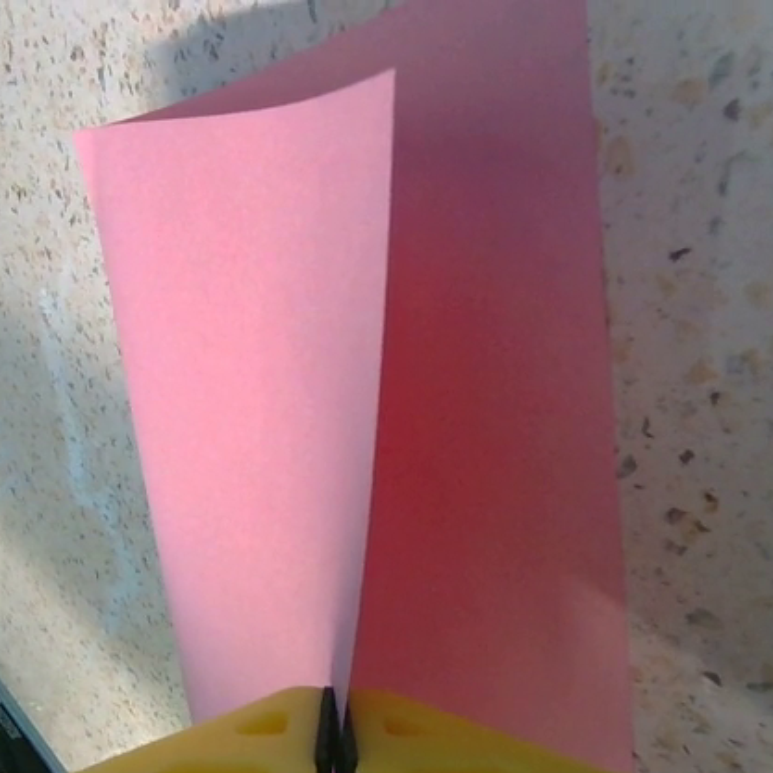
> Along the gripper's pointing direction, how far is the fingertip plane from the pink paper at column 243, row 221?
Approx. 45 mm
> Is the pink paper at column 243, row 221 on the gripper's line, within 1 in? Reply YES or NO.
NO
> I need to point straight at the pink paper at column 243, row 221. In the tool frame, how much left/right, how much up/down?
14 mm to the left, 55 mm up
